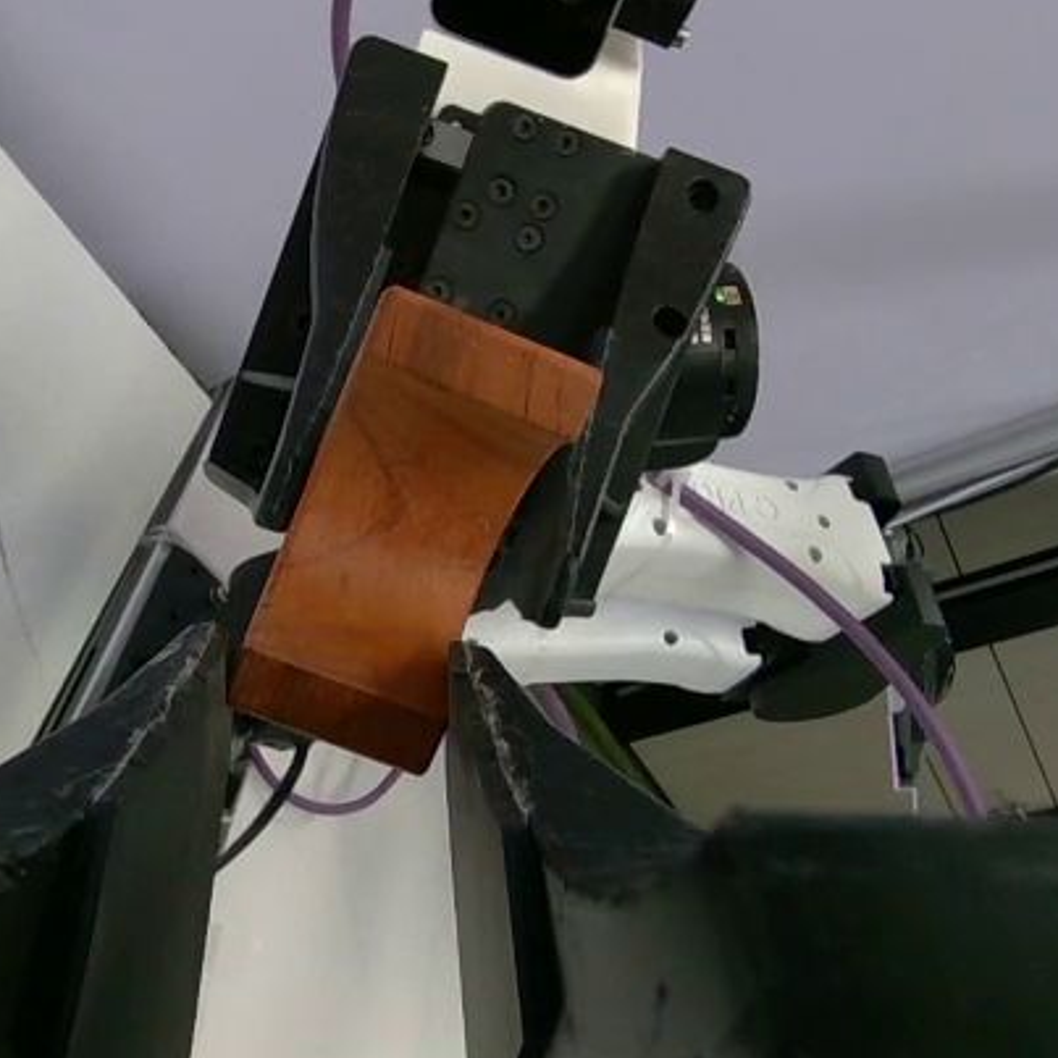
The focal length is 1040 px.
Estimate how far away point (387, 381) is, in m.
0.137
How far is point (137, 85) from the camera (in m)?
0.630
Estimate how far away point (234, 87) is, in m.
0.624
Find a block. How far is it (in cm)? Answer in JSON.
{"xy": [418, 523], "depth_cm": 14.6}
